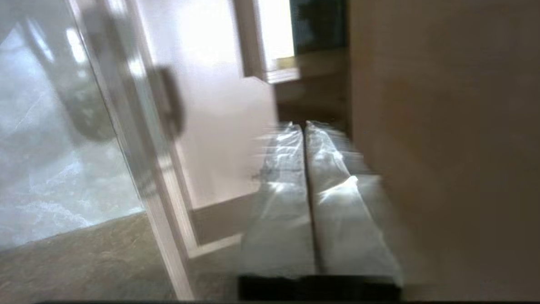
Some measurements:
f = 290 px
How much is the distance from the spot at 37,123 to the spot at 376,56 (centimeters)? Number only. 75.4
closer to camera: the spot at 530,82 or the spot at 37,123? spot at 530,82
Ranking the spot at 102,153 and the spot at 376,56 by distance from the camera, which comes out farther? spot at 102,153
Please verify whether the lens is less than 13 cm from the spot at 393,129. Reply YES or NO. NO
Depth estimate for the spot at 95,184, please. Measure in centimeters. Number only. 77.7
What is the distance between the camera and the spot at 3,229 (centimeters)? Number only. 74.4
How distant is the spot at 530,82 from the spot at 102,153 (centimeters)? Number only. 82.8
